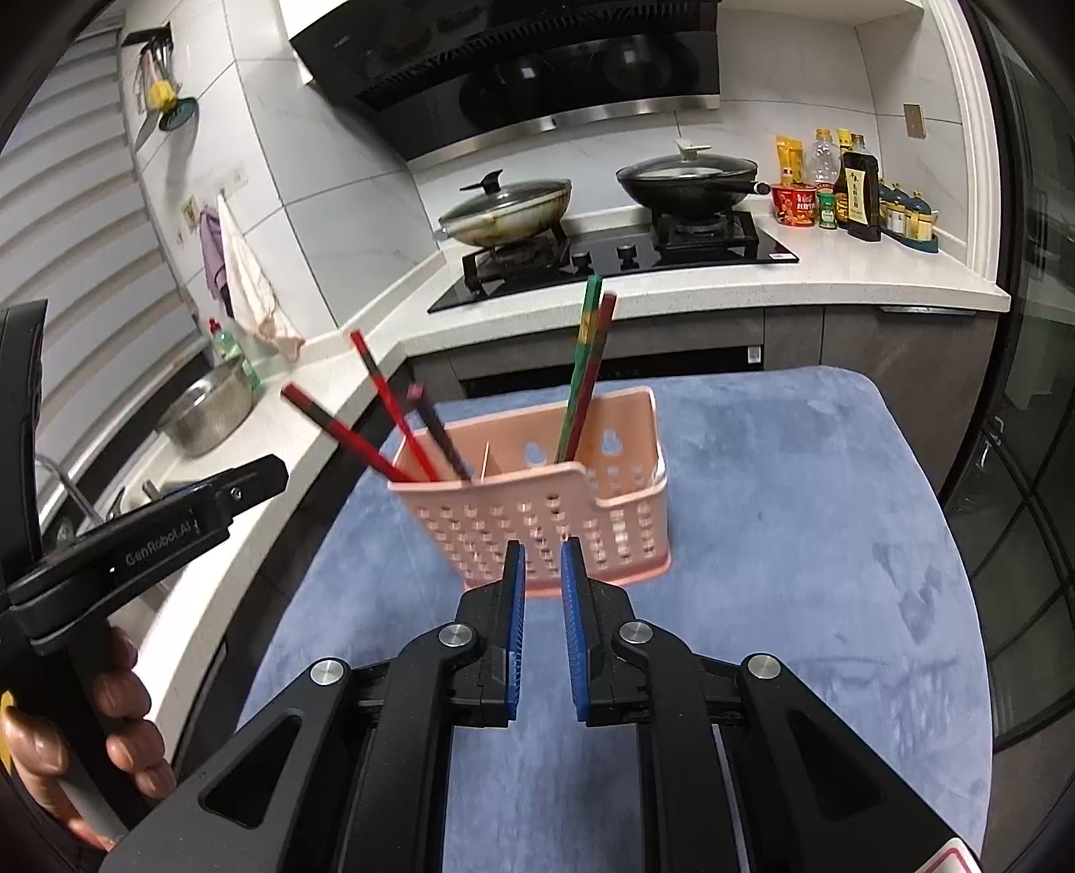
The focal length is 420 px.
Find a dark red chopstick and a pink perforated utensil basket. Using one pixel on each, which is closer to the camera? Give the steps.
Dark red chopstick: pixel (610, 298), depth ≈ 21.0 cm
Pink perforated utensil basket: pixel (471, 526), depth ≈ 28.8 cm
Comparison: 21.0 < 28.8
Closer: dark red chopstick
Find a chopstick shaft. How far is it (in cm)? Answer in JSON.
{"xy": [420, 401], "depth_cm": 18.0}
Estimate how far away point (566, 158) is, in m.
0.96
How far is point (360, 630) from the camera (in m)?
0.36
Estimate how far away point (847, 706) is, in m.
0.19
